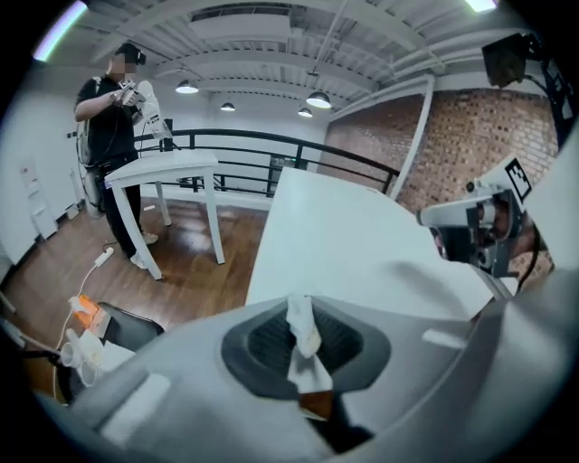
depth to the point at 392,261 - 0.198 metres
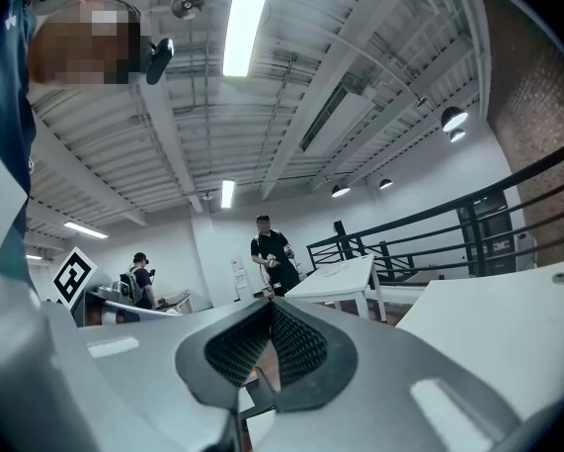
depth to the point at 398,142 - 3.116 metres
